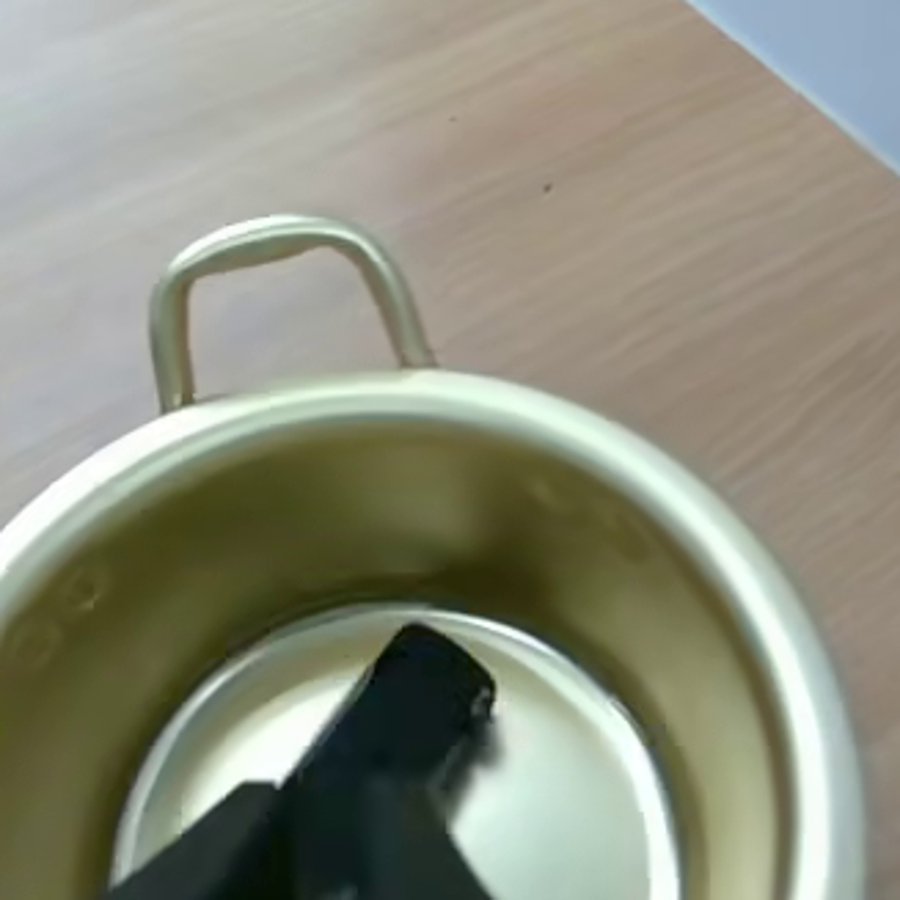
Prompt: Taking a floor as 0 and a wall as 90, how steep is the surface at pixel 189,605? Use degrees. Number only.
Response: 72

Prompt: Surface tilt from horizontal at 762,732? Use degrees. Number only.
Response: 63

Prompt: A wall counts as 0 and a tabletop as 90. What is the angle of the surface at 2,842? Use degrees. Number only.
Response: 13

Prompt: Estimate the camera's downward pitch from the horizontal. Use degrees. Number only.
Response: 55

